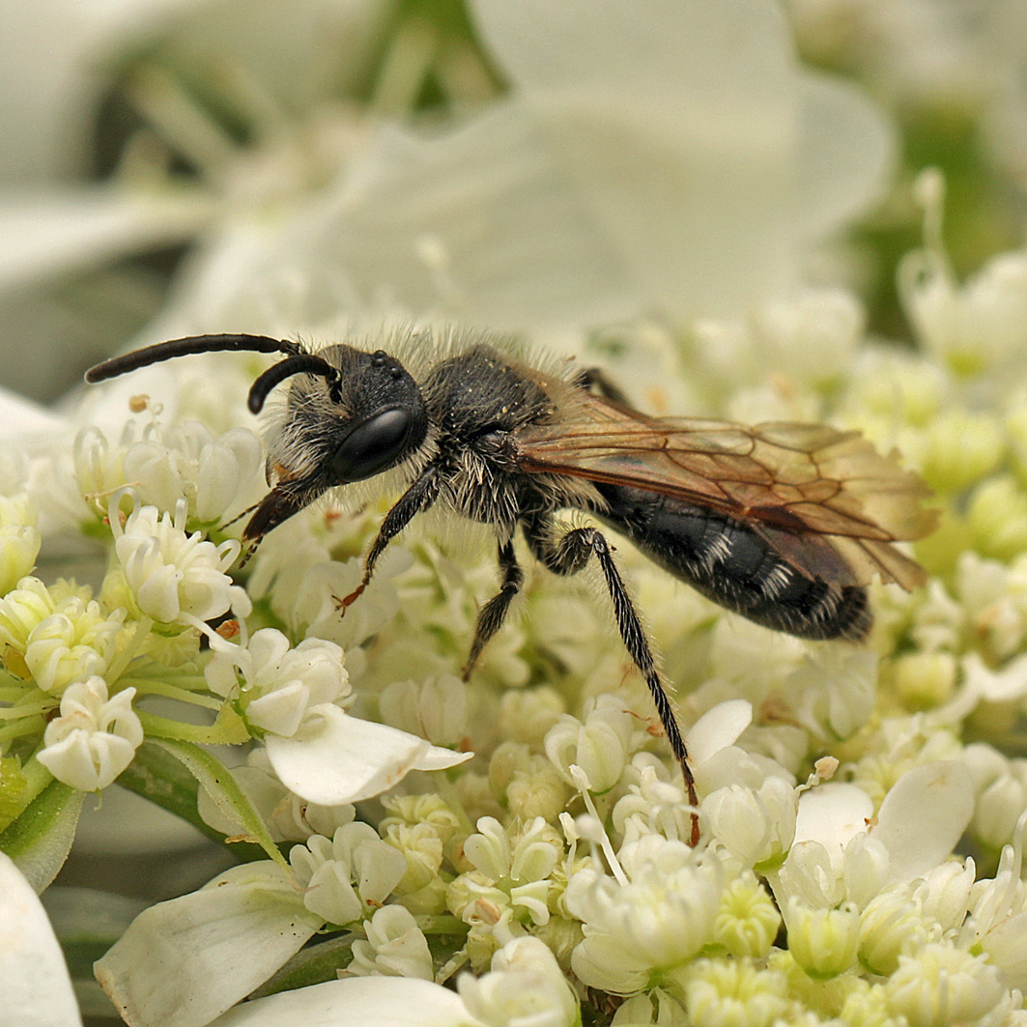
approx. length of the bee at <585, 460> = 12 millimetres
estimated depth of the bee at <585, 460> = 30 millimetres
